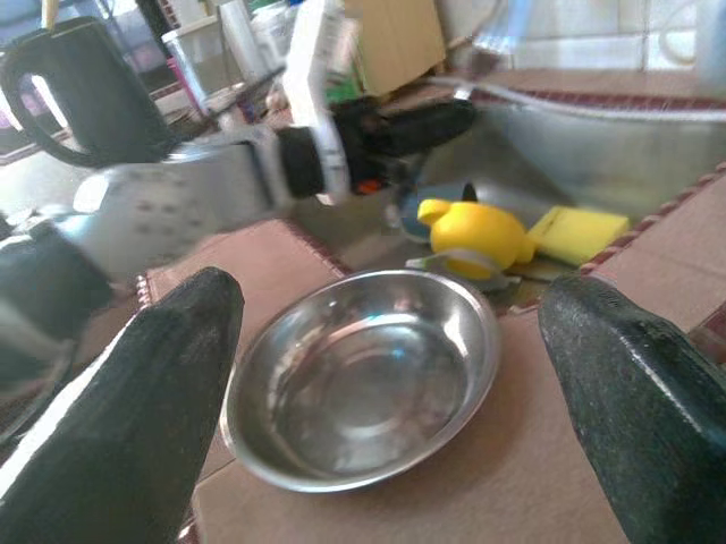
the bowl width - 5.7 in
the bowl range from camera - 10.0 in
